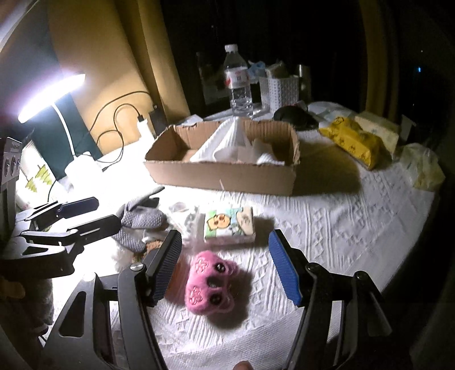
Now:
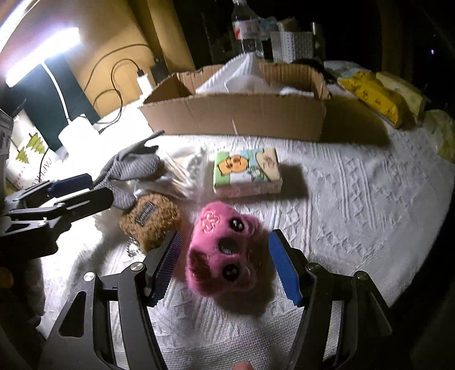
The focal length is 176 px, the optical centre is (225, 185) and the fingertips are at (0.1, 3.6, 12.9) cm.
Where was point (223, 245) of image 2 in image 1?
[210, 281]
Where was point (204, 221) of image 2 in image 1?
[197, 264]
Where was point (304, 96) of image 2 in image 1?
[277, 165]
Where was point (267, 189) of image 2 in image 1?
[244, 240]
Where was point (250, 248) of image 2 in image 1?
[230, 283]
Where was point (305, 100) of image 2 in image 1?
[277, 167]
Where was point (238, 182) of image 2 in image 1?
[222, 235]
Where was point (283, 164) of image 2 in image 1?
[259, 217]
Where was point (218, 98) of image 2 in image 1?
[208, 165]
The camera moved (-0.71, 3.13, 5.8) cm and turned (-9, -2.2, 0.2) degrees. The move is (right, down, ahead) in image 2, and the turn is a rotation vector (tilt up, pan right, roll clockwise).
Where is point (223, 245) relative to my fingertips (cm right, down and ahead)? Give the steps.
Same point in image 1: (210, 281)
Lens distortion: too large to triangulate
Estimated depth ~ 11.8 cm
Right of the camera ~ -0.2 cm
Down from the camera ~ 4.2 cm
Offset = (right, down, depth) - fingertips = (-0.2, 4.2, 11.8) - (0.1, 3.6, 12.9) = (-0.3, 0.6, -1.1) cm
Would the fingertips close on that exact spot? yes
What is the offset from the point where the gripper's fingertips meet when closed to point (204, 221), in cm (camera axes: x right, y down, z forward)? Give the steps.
Same point in image 1: (197, 264)
Lens distortion: too large to triangulate
Estimated depth ~ 13.3 cm
Right of the camera = (x - centre x) * depth / focal length = (204 - 225) * 13.3 / 176 = -1.6 cm
Down from the camera = (y - centre y) * depth / focal length = (221 - 185) * 13.3 / 176 = 2.7 cm
Offset = (right, down, depth) - fingertips = (-1.6, 2.7, 13.3) - (0.1, 3.6, 12.9) = (-1.7, -0.9, 0.4) cm
Would the fingertips close on that exact spot? maybe
